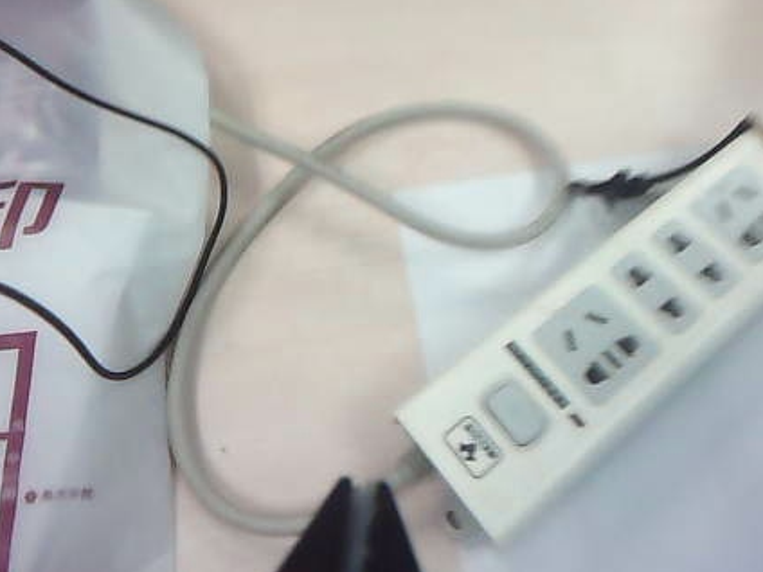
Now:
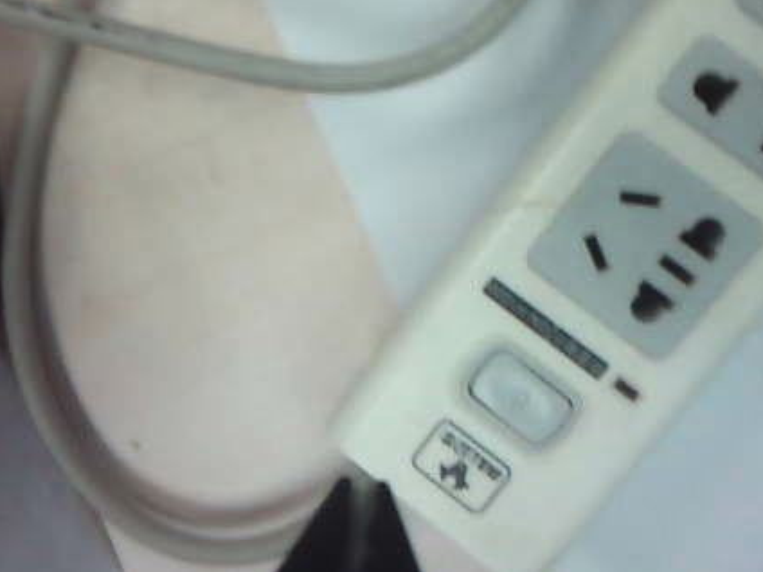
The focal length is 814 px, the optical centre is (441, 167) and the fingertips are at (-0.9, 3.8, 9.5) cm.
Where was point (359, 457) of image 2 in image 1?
[409, 425]
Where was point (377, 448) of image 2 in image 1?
[423, 423]
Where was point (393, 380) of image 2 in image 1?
[442, 386]
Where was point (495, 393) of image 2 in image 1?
[501, 407]
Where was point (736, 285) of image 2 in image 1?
[644, 371]
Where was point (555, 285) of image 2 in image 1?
[545, 352]
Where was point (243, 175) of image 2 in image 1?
[356, 295]
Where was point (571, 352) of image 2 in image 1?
[550, 390]
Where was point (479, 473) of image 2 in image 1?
[483, 453]
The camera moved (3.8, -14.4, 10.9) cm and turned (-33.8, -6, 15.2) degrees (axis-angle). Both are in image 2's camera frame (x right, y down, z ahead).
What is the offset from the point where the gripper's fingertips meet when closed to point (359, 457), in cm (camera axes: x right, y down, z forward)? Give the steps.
Same point in image 1: (409, 425)
Lens distortion: small
With the camera's turn undone = (409, 425) rotated by (33.8, 6, -15.2) degrees = (499, -77)
Shift in y = -77 - 457 = -534 px
Pixels from centre = -77 - 167 = -244 px
Depth = (focal length * move down - pixels from centre * move ahead) / shift = (814 * (-14.4) - (-244) * 10.9) / (-534) = (-11721.6 - (-2659.6)) / (-534) = -9062 / (-534) = 17.0 cm
Right of the camera = (x - centre x) * depth / focal length = (359 - 441) * 17.0 / 814 = -1.7 cm
Down from the camera = (y - centre y) * depth / focal length = (457 - 167) * 17.0 / 814 = 6.1 cm
From the fingertips = (right, down, depth) - fingertips = (-1.7, 6.1, 17.0) - (-0.9, 3.8, 9.5) = (-0.8, 2.3, 7.5) cm
Between the fingers? no
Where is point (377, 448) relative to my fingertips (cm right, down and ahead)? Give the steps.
Same point in image 1: (423, 423)
Lens distortion: small
With the camera's turn undone = (423, 423) rotated by (33.8, 6, -15.2) degrees = (512, -82)
Shift in y = -82 - 448 = -530 px
Pixels from centre = -82 - 167 = -249 px
Depth = (focal length * move down - pixels from centre * move ahead) / shift = (814 * (-14.4) - (-249) * 10.9) / (-530) = (-11721.6 - (-2714.1)) / (-530) = -9007.5 / (-530) = 17.0 cm
Right of the camera = (x - centre x) * depth / focal length = (377 - 441) * 17.0 / 814 = -1.3 cm
Down from the camera = (y - centre y) * depth / focal length = (448 - 167) * 17.0 / 814 = 5.9 cm
From the fingertips = (right, down, depth) - fingertips = (-1.3, 5.9, 17.0) - (-0.9, 3.8, 9.5) = (-0.4, 2.1, 7.5) cm
Between the fingers? no
